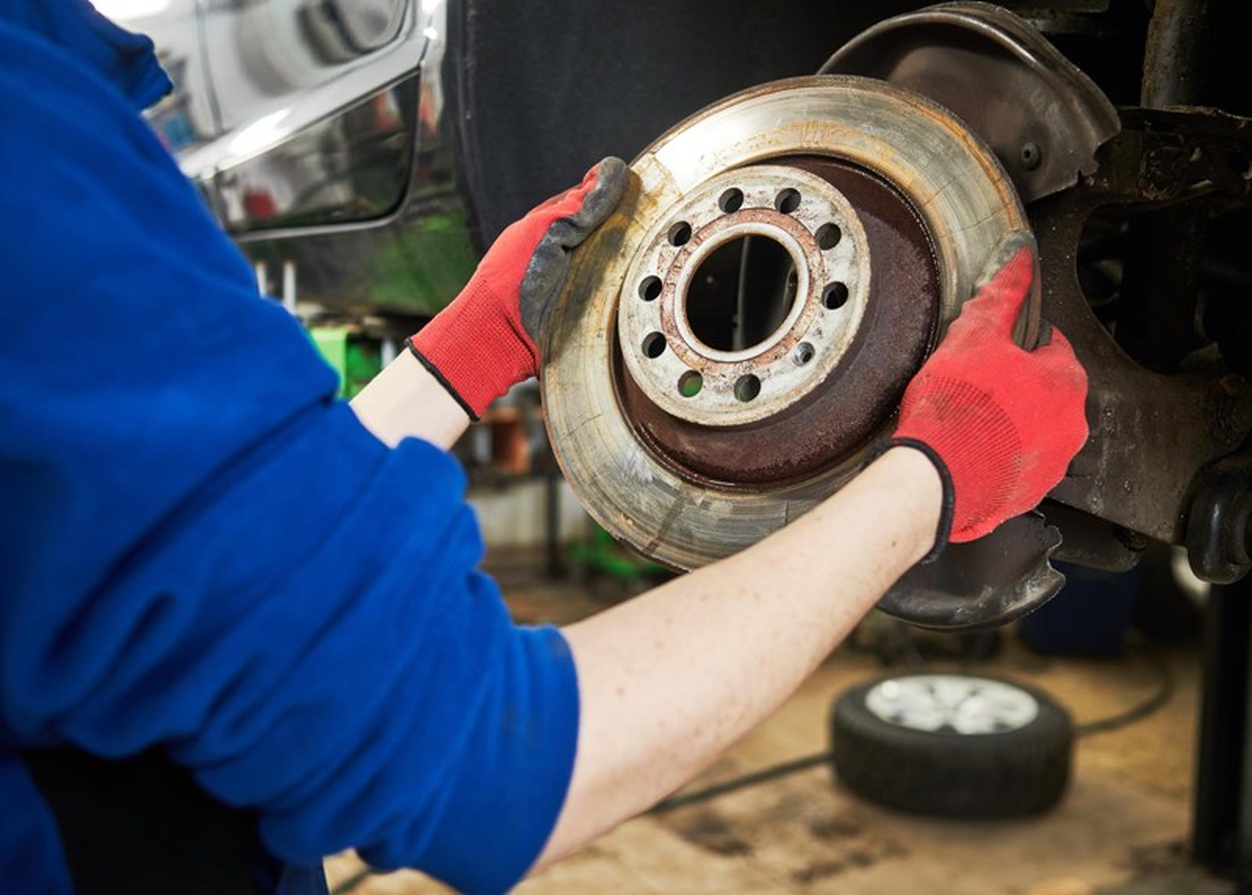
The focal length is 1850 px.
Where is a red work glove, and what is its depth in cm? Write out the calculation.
Location: (994, 406)
Opposite edges: (978, 537), (1016, 233)
Size in the image = sqrt((1016 - 978)^2 + (537 - 233)^2) = 306 px
Real size: about 17.0 cm
Depth = focal length * real size / size in the image = 1850 * 17.0 / 306 = 102.8 cm
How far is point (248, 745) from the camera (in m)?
0.827
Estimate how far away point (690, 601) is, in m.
0.915
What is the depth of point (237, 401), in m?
0.818
